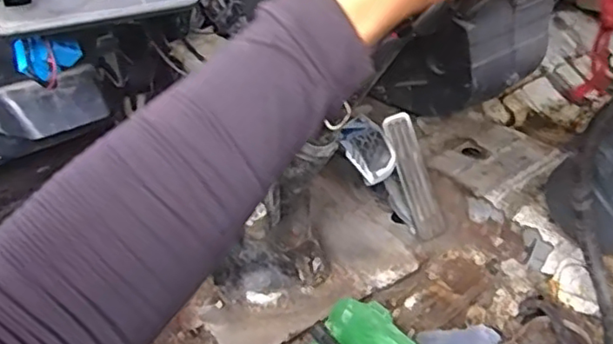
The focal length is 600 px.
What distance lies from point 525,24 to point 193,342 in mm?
635

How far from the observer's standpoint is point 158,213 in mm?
266

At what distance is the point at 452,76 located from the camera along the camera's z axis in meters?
0.882

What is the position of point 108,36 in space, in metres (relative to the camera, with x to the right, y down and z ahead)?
(-0.165, -0.113, 0.490)

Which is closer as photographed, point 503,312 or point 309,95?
point 309,95

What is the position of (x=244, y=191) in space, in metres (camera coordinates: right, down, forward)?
(-0.028, 0.009, 0.275)

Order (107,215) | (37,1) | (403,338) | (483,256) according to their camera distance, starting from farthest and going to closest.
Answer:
(483,256) → (403,338) → (37,1) → (107,215)

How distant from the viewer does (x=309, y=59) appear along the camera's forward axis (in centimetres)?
26.0

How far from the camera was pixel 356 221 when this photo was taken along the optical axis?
34.22 inches

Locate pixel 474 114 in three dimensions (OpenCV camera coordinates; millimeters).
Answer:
(292, -101, 1055)

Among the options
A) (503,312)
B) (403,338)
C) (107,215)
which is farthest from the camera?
(503,312)

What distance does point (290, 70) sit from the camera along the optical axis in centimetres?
26.1

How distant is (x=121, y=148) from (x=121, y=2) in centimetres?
13.8

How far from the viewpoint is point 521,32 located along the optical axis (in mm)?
874

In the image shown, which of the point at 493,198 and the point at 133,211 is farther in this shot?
the point at 493,198

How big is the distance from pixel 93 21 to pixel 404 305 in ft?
1.788

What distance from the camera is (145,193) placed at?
0.866ft

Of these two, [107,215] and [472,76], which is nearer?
[107,215]

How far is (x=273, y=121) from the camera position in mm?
265

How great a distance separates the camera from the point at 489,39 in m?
0.825

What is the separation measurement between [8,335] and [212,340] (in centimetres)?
50.0

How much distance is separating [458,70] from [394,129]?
12.9 centimetres

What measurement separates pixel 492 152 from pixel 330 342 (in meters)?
0.504
